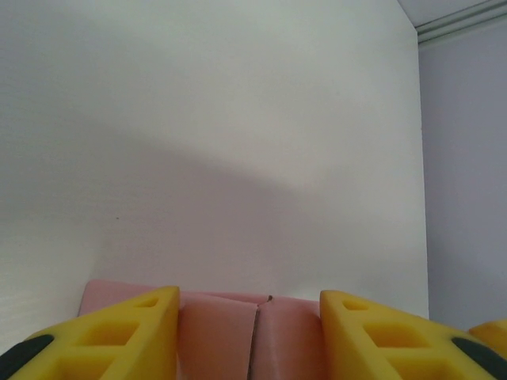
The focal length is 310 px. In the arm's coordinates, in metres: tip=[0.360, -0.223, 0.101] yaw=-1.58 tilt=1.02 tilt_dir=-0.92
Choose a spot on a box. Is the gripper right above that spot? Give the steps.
Box: at (255, 338)
Where the gripper would land: (257, 305)
Error right in the image ≈ -0.014 m
Error up in the image ≈ -0.003 m
Image right, in the arm's axes = (cos(yaw), sin(yaw)) = (cos(-1.58), sin(-1.58)) = (-0.009, -1.000)
Image up, in the arm's axes = (-sin(yaw), cos(yaw)) = (1.000, -0.009)
Move = error right × image right + error up × image up = -0.014 × (-0.009, -1.000) + (-0.003) × (1.000, -0.009) = (-0.003, 0.014) m
New position = tip + move = (0.360, -0.223) + (-0.003, 0.014) = (0.357, -0.209) m
Length of the move = √((-0.003)² + 0.014²) = 0.014 m
Lined up (within 0.02 m)? 0.014 < 0.02, so yes
